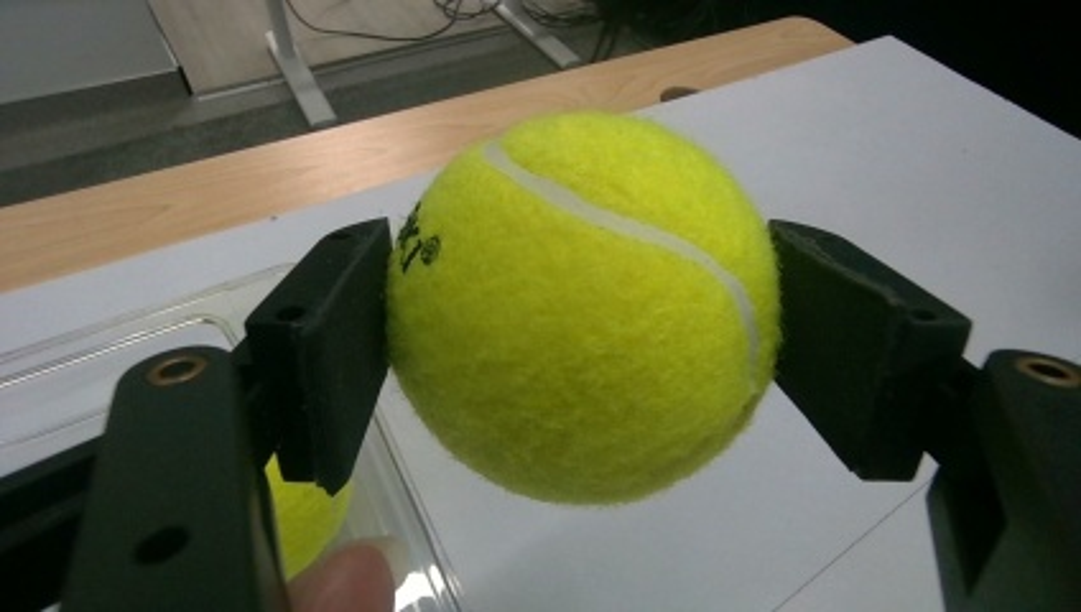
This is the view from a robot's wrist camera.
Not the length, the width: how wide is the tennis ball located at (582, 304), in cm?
Roughly 6.6 centimetres.
